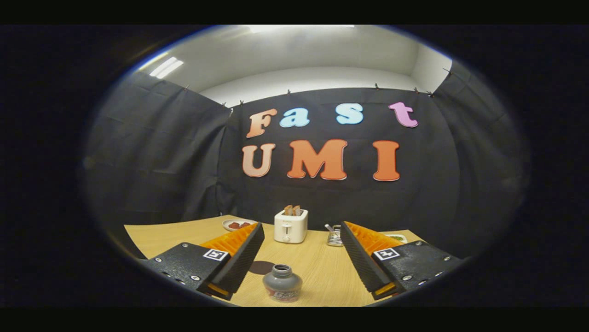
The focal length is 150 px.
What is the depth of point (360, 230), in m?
0.114
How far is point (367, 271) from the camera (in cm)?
6.2
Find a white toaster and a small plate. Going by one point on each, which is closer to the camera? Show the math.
White toaster: pixel (289, 225), depth ~ 57.1 cm
Small plate: pixel (230, 222), depth ~ 81.7 cm
Depths: 57.1 < 81.7
Closer: white toaster
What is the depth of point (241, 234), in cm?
11.0
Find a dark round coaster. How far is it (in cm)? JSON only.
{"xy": [260, 268], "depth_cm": 35.9}
